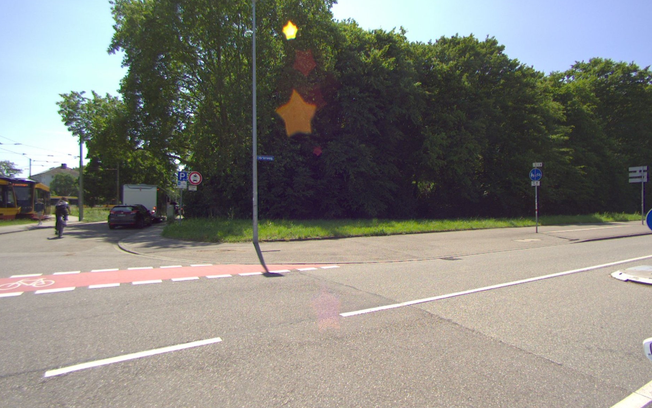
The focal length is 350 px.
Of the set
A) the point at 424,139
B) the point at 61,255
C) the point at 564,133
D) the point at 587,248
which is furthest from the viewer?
the point at 564,133

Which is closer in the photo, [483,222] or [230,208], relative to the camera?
[483,222]

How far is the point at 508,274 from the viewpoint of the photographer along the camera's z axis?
7166 mm

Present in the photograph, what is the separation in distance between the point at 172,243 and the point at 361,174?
16.6 m

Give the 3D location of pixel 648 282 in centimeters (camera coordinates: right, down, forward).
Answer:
(624, 146, 670)

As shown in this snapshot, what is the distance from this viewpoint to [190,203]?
2708 cm

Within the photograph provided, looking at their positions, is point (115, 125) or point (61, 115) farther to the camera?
point (61, 115)

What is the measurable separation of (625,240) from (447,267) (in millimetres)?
11523

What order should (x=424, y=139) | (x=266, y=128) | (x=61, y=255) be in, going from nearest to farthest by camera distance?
(x=61, y=255), (x=266, y=128), (x=424, y=139)

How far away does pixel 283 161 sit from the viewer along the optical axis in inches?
982

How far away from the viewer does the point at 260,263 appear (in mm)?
8968

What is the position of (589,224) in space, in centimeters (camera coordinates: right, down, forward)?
(1589, 122, 2086)

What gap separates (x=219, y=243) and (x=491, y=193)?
28.9 metres

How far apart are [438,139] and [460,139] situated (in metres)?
2.49

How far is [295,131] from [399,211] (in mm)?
10400

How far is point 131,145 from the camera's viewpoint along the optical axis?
28.8 meters

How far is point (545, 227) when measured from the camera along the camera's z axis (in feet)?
61.7

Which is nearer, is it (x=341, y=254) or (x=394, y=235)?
(x=341, y=254)

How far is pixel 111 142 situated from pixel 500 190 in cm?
3158

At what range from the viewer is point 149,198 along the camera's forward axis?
83.4ft

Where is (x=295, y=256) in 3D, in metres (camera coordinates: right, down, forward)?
(-0.87, 1.45, 9.90)

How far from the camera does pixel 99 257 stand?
9.22 m

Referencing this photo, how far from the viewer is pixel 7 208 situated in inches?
979
